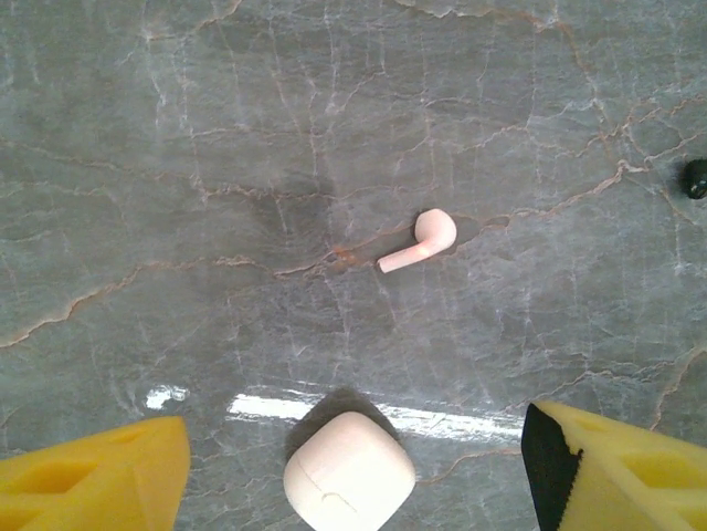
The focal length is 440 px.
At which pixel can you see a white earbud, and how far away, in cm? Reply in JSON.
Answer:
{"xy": [425, 237], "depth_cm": 16.7}

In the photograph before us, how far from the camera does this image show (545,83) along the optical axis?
0.569 feet

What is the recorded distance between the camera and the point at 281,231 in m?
0.17

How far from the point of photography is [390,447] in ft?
0.56

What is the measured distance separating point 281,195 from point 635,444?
0.13 metres

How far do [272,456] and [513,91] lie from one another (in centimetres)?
17.7

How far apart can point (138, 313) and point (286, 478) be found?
0.09 m

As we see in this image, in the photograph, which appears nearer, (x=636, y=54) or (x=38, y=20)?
(x=38, y=20)

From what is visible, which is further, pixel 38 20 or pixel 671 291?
pixel 671 291

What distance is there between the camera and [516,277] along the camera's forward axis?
182 millimetres

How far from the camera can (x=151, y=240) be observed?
0.16 meters

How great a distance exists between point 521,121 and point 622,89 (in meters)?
0.05

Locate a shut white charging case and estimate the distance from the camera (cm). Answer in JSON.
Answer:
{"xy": [350, 475], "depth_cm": 16.4}

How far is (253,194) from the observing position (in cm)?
16.5

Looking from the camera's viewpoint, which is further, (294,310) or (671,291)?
(671,291)

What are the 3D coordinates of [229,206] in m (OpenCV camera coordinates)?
(-0.045, -0.023, 0.164)

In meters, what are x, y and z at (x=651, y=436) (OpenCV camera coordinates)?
(0.051, 0.029, 0.073)

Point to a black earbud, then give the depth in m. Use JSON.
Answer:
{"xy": [695, 178], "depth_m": 0.180}

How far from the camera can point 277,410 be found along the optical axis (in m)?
0.18

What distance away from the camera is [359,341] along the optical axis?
177mm
